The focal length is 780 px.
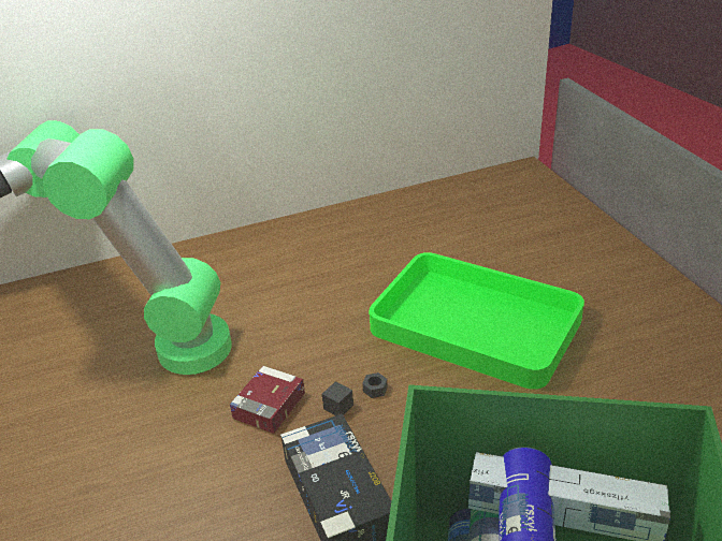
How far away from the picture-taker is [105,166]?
1016mm

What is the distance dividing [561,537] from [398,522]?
0.297 metres

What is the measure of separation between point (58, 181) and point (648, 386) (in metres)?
0.854

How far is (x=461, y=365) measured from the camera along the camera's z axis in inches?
45.66

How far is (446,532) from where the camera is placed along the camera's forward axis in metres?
0.926

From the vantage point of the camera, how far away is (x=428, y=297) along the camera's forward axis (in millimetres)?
1294

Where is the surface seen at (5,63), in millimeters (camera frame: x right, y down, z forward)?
(-554, -323, 1202)

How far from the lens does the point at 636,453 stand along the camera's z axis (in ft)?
2.701

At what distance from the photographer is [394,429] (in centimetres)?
106.5

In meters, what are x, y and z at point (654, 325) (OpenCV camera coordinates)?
(0.454, 0.085, 1.212)

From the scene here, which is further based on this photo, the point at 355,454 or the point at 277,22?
the point at 277,22

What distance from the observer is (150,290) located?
1117 mm

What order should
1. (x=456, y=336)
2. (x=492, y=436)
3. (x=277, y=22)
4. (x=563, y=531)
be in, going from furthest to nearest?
(x=277, y=22), (x=456, y=336), (x=563, y=531), (x=492, y=436)

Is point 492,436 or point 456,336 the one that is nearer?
point 492,436

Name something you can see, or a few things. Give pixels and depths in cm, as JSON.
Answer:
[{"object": "box", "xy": [268, 399], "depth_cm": 108.3}, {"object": "tray", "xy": [478, 319], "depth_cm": 124.2}]

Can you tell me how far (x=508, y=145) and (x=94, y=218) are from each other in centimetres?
91.2

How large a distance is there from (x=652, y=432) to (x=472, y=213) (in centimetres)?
76.1

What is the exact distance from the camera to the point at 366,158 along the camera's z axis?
1.531 metres
